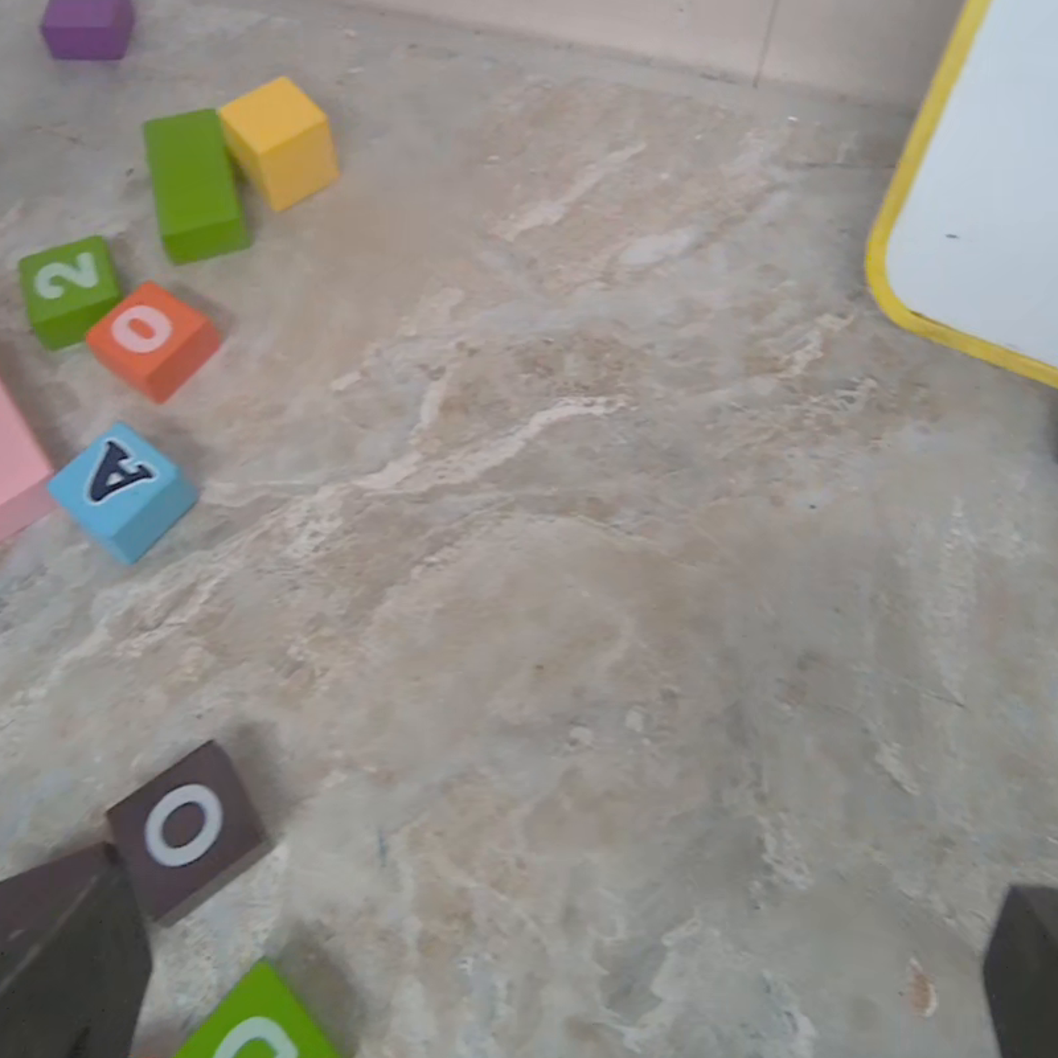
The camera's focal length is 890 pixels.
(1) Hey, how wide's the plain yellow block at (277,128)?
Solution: 38mm
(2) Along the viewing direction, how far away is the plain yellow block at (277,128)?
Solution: 335mm
